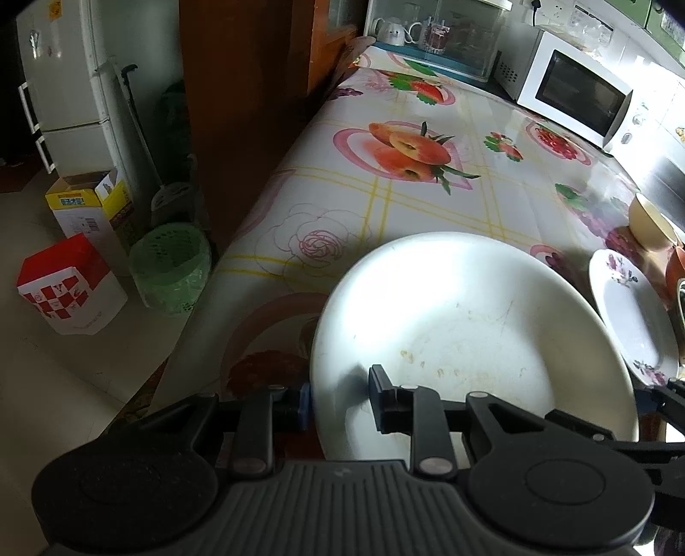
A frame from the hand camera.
Guess how far the point at (x=261, y=197) is from the lens.
A) 0.141m B) 0.265m

B

I'd like the distance from the camera to the point at (x=199, y=418).
A) 0.155m B) 0.078m

B

Can you tell if the point at (x=306, y=128) is more than 0.1m away from the camera?
A) Yes B) No

A

Compared to the point at (x=237, y=538), how much farther from the lens is the point at (x=199, y=154)?
A) 1.067m B) 0.603m C) 1.891m

B

In the actual world, the point at (x=237, y=538) is how far from the point at (x=261, y=197)?
A) 0.514m B) 0.264m

B

